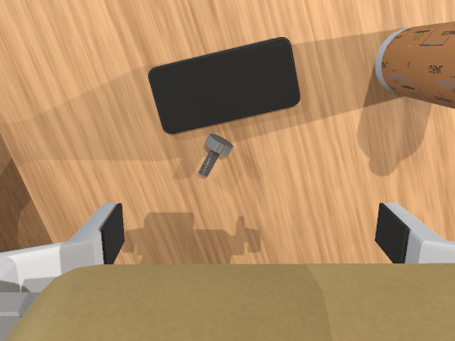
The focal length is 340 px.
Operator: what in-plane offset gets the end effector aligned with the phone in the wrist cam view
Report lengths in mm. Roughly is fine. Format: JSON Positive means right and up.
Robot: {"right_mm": -6, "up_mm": 19}
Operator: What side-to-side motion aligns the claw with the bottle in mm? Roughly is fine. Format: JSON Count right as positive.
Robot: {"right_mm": 150}
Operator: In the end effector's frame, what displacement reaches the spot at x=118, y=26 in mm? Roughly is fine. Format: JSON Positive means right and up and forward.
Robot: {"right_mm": -114, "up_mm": 79, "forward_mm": 261}
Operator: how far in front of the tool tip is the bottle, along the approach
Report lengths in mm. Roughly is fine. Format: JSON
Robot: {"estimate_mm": 140}
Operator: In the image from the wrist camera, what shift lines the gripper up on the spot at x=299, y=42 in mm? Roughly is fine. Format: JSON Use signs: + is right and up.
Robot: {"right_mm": 71, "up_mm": 63}
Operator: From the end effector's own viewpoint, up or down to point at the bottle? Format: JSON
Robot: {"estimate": "up"}
